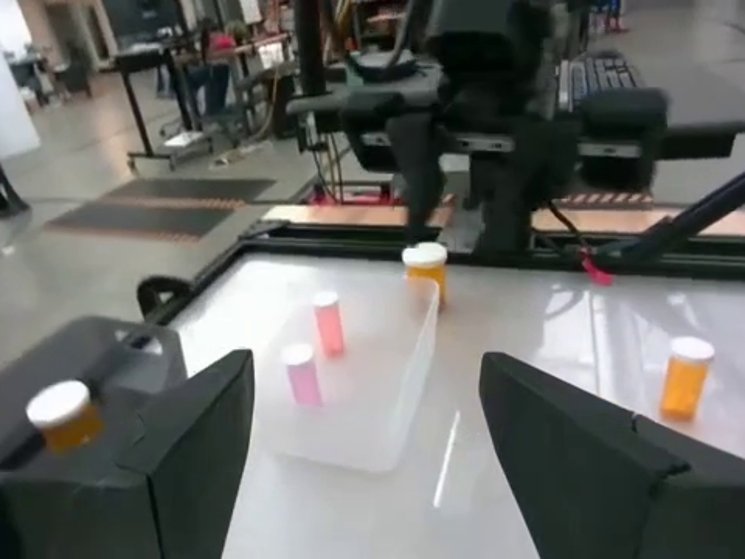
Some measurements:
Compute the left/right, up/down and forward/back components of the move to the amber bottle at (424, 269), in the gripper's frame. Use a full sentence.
In the end effector's own frame, reaching the amber bottle at (424, 269) takes a move of 9.0cm to the right, 10.5cm down and 38.9cm forward.
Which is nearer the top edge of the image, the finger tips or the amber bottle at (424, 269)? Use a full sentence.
The amber bottle at (424, 269) is closer to the top edge than the finger tips.
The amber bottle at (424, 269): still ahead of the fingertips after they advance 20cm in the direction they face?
Yes.
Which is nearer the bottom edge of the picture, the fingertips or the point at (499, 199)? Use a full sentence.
The fingertips are nearer the bottom of the picture than the point at (499, 199).
